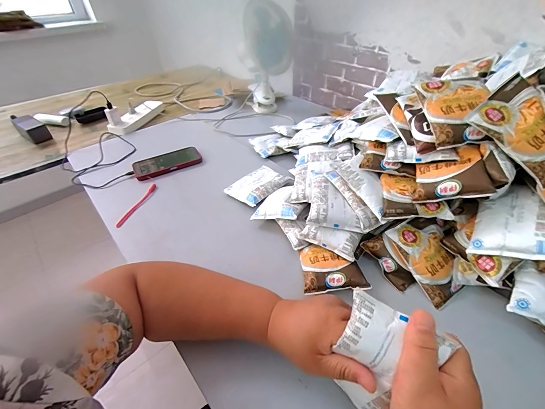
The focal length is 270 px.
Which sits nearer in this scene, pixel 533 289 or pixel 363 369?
pixel 363 369

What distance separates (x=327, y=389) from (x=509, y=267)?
11.08 inches

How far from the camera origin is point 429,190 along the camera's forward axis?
382mm

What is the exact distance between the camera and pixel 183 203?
2.042ft

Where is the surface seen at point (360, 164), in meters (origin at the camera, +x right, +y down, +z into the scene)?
(0.145, -0.065, 0.445)

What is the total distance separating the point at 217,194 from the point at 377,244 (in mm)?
361

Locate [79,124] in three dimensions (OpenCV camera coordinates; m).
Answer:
(-0.702, -0.292, 0.982)

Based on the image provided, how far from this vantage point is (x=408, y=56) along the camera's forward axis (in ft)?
2.352

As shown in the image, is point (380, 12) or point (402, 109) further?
point (380, 12)

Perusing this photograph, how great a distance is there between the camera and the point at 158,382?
3.548 feet

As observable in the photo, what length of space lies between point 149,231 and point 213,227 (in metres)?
0.131

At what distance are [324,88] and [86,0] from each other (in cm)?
209.7

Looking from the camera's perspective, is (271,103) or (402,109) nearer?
(402,109)

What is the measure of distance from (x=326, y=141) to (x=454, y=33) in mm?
393

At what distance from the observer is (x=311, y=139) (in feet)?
2.171

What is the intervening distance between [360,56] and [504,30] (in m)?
0.353

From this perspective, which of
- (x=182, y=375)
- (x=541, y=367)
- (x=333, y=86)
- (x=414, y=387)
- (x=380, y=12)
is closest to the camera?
(x=414, y=387)

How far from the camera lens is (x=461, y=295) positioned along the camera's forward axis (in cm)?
40.3

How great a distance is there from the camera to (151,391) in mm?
1065

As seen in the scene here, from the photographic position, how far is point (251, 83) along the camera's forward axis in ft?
3.326

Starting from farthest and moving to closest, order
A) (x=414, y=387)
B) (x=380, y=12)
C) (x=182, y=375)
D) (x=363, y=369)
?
(x=182, y=375), (x=380, y=12), (x=363, y=369), (x=414, y=387)

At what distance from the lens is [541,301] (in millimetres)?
327

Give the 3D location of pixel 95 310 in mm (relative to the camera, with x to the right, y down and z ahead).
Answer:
(-185, 111, 281)
